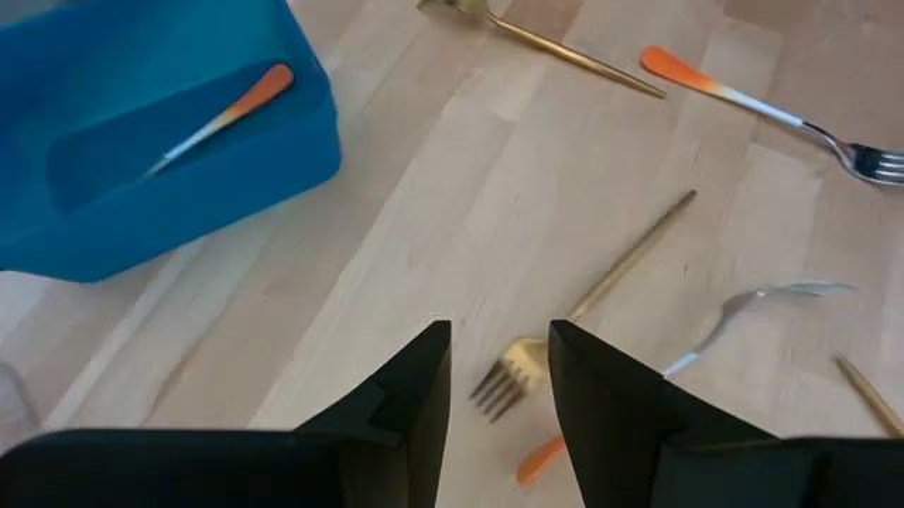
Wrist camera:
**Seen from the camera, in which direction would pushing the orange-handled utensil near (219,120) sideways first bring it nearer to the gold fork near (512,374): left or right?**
Right.

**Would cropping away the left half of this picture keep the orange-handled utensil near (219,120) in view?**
No.

